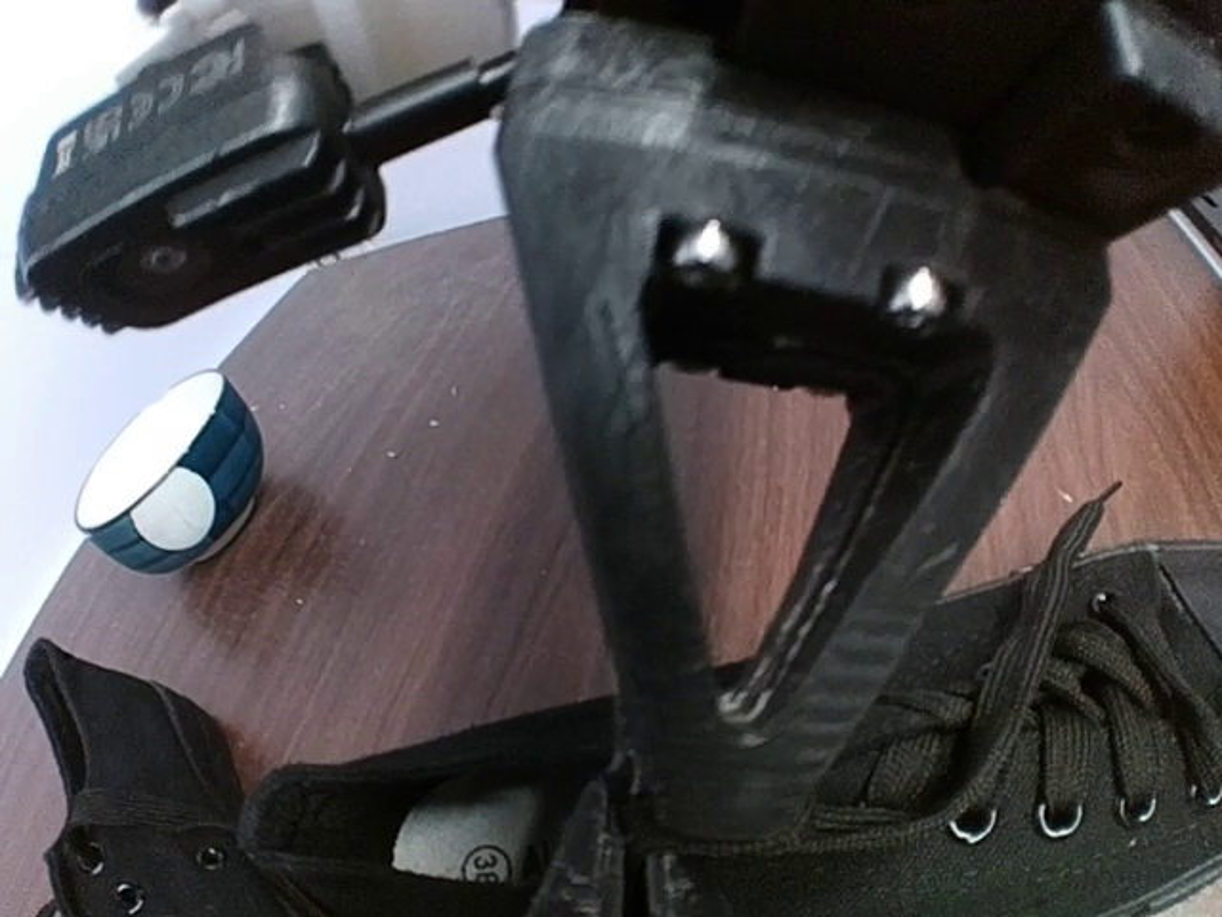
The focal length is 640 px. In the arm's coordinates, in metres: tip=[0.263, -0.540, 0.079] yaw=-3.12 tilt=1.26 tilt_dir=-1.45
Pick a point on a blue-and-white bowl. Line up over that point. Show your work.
Blue-and-white bowl: pixel (167, 495)
Where the gripper would land: (711, 879)
Offset right in the image ≈ -0.217 m
Offset up in the image ≈ 0.132 m
Image right, in the arm's axes = (cos(yaw), sin(yaw)) = (cos(-3.12), sin(-3.12)) = (-1.000, -0.022)
Image up, in the arm's axes = (-sin(yaw), cos(yaw)) = (0.022, -1.000)
Move = offset right × image right + offset up × image up = -0.217 × (-1.000, -0.022) + 0.132 × (0.022, -1.000) = (0.220, -0.127) m
New position = tip + move = (0.263, -0.540) + (0.220, -0.127) = (0.483, -0.667) m
Length of the move = √(0.220² + (-0.127)²) = 0.254 m
Lined up to begin with (within 0.02 m)? 0.254 ≥ 0.02, so no
